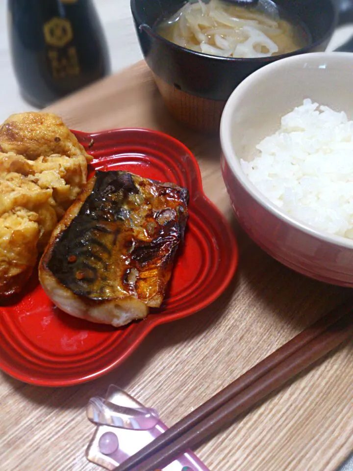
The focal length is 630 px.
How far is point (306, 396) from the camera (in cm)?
34.0
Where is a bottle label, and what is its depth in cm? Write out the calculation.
Location: (61, 47)
Endpoints: (55, 16), (66, 76)
Apparent size = √((66 - 55)² + (76 - 16)²) = 61 px
Physical size ≈ 4.5 cm
Depth = focal length × physical size / apparent size = 630 × 4.5 / 61 = 46.5 cm
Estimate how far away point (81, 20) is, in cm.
46.3
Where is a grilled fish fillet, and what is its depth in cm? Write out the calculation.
Location: (115, 248)
Endpoints: (69, 313), (161, 184)
Apparent size = √((161 - 69)² + (313 - 184)²) = 158 px
Physical size ≈ 9.0 cm
Depth = focal length × physical size / apparent size = 630 × 9.0 / 158 = 35.9 cm
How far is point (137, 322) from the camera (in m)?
0.347
